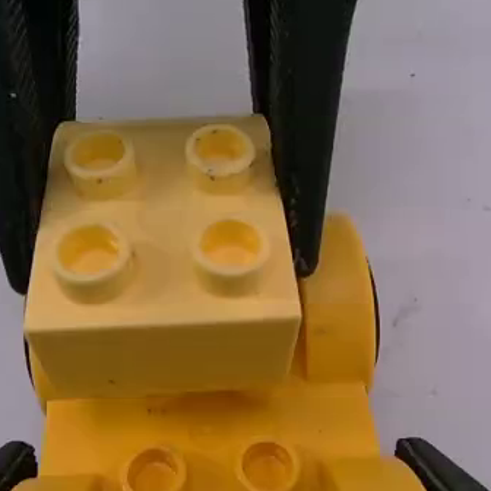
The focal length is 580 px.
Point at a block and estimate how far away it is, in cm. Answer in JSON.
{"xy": [162, 290], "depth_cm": 7.1}
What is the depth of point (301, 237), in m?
0.081
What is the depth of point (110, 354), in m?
0.073
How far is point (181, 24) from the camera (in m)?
0.208
